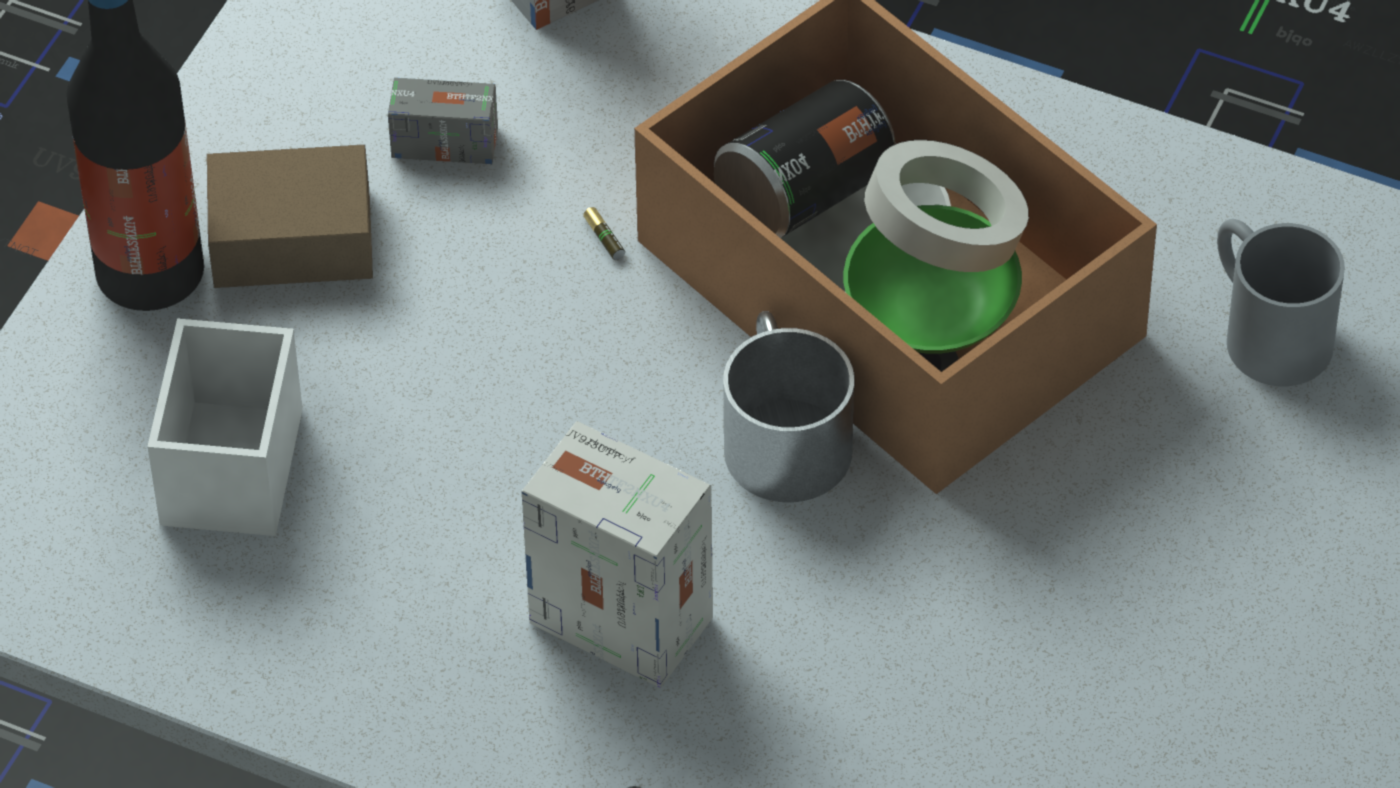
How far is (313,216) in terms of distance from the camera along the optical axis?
3.547 m

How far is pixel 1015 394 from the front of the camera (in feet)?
11.319

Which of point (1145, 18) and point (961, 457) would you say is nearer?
point (961, 457)

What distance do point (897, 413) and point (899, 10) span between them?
5.052ft

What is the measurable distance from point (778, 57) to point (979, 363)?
30.7 centimetres

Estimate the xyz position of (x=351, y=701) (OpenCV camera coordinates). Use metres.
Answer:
(-0.227, 0.200, 3.358)

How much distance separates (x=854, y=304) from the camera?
340.5cm

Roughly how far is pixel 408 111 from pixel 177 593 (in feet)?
1.339

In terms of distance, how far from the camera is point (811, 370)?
347.2cm

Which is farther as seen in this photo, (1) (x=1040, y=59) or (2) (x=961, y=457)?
(1) (x=1040, y=59)

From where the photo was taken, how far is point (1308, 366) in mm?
3500

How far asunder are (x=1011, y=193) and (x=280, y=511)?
1.764 ft

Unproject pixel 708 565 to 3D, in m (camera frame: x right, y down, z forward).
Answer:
(0.006, 0.111, 3.343)

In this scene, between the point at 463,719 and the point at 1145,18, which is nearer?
the point at 463,719

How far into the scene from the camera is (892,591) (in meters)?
3.409

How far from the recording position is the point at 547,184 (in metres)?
3.628

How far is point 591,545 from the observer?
3.281 m
